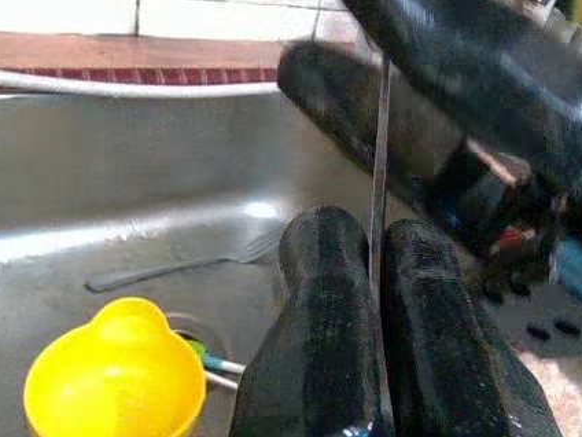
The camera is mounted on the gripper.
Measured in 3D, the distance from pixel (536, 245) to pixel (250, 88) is 16 in.
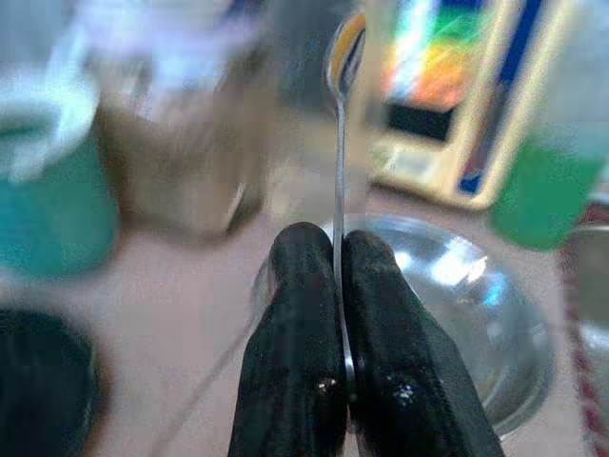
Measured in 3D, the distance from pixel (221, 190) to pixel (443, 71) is 7 in.
